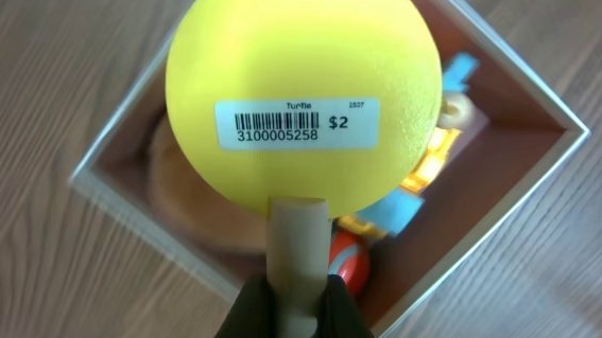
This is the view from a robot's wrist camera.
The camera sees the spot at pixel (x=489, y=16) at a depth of 24.5cm.
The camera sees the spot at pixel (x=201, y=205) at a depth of 19.4cm.
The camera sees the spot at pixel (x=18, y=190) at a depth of 27.4cm.
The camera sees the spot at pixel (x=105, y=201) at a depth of 18.9cm.
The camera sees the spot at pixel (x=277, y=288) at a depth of 7.9cm.
